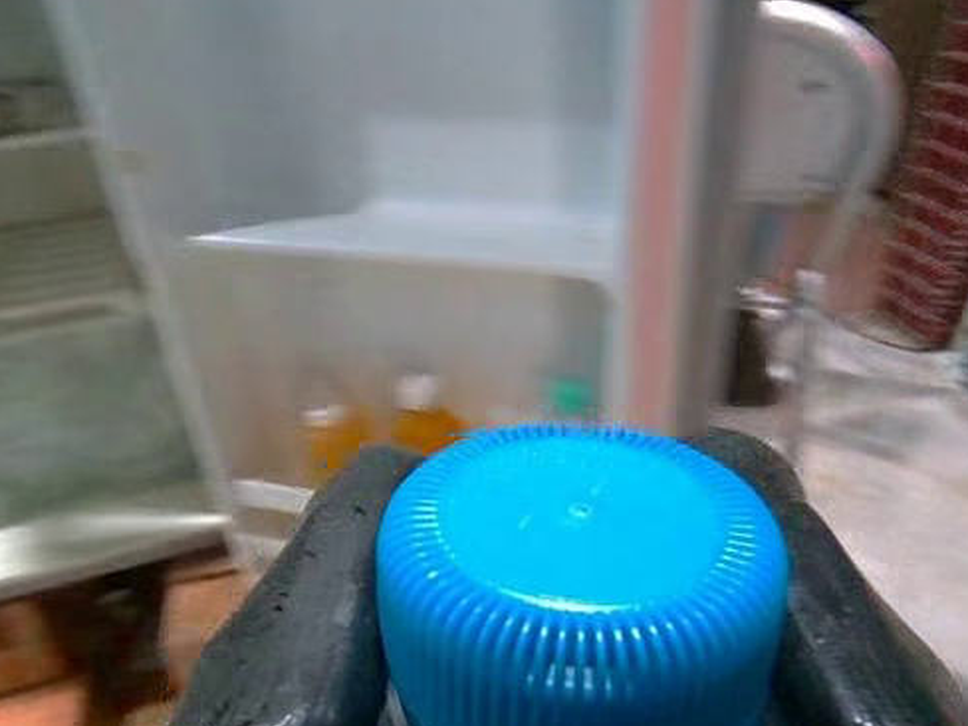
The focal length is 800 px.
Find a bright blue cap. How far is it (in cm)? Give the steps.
Pixel: (580, 580)
Endpoints: (381, 622), (780, 622)
Size in pixels = 780 - 381 = 399 px
Actual size ~ 3.1 cm
Depth = focal length * actual size / size in pixels = 800 * 3.1 / 399 = 6.2 cm
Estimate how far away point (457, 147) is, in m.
0.527
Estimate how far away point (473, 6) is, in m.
0.470
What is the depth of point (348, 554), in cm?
6.9
